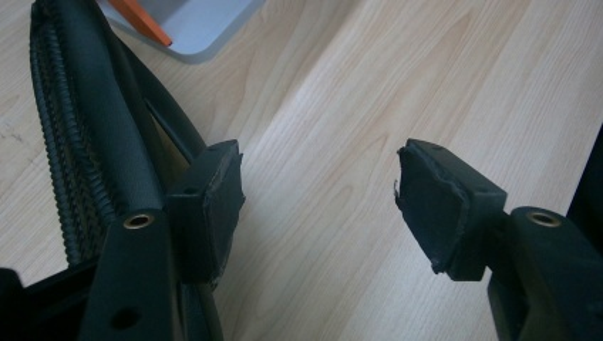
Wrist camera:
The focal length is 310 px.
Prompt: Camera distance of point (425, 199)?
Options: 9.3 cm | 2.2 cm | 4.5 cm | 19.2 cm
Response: 9.3 cm

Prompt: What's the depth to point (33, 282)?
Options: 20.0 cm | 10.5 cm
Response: 20.0 cm

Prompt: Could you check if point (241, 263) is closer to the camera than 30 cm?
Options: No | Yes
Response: Yes

